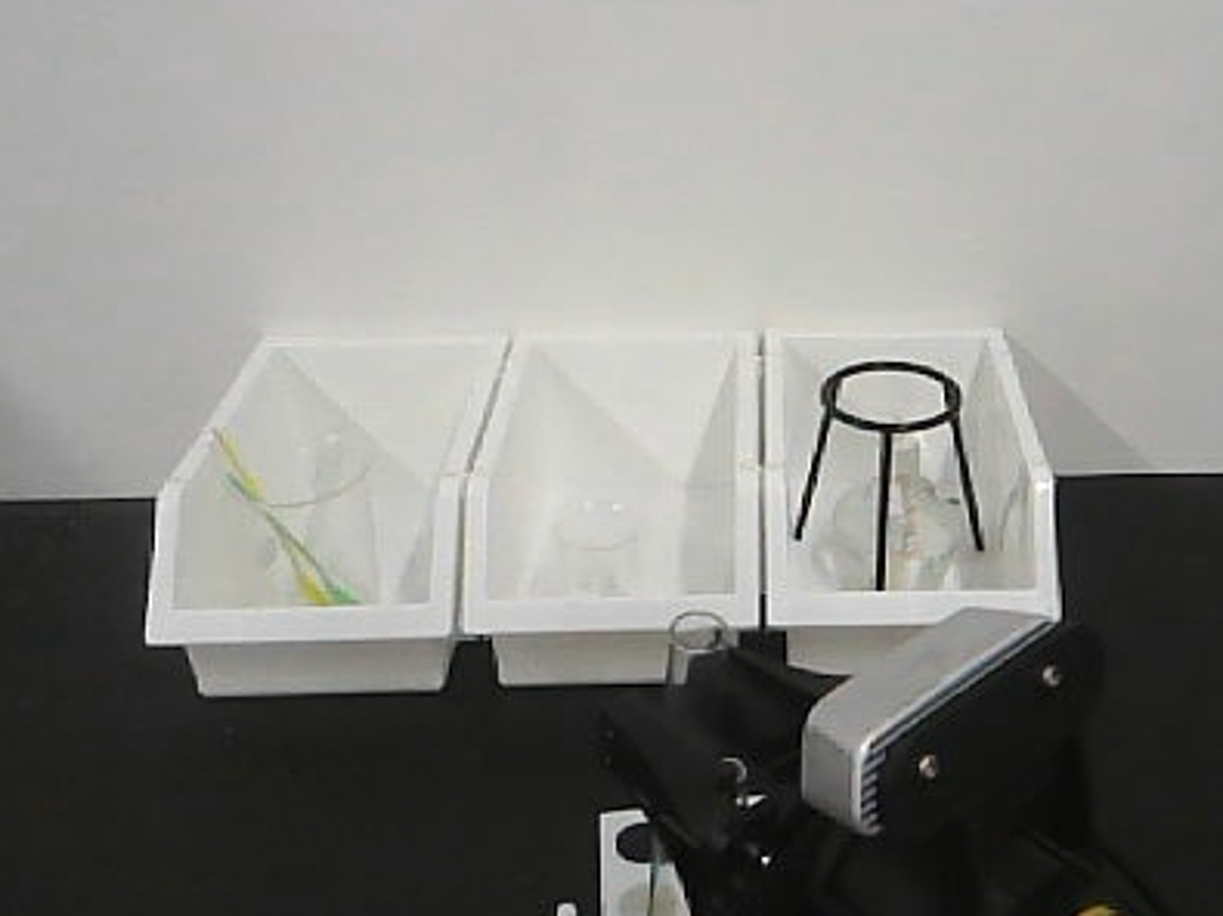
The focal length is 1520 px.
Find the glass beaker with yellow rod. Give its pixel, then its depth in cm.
(317, 493), 98.9 cm
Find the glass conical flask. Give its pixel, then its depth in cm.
(924, 543), 90.5 cm
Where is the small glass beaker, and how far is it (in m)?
(599, 540), 0.945 m
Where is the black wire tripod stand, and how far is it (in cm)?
(948, 416), 98.8 cm
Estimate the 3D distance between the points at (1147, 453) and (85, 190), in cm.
69.6
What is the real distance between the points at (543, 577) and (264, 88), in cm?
33.5
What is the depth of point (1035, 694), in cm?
35.5
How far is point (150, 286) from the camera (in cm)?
95.8
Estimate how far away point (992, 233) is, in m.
0.958
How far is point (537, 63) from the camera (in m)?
0.902
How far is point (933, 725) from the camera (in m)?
0.332
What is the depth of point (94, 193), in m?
0.935
